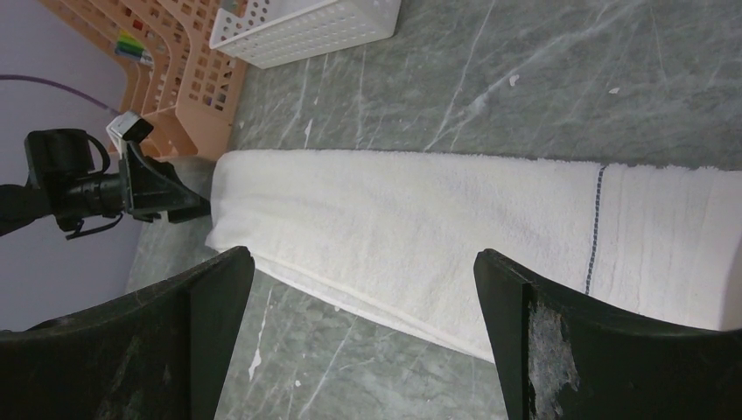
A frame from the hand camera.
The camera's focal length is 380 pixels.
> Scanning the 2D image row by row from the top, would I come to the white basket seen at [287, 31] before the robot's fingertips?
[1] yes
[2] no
[1]
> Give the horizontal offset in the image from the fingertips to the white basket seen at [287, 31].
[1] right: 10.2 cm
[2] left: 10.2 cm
[2]
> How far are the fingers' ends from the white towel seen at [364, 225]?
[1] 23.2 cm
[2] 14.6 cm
[1]
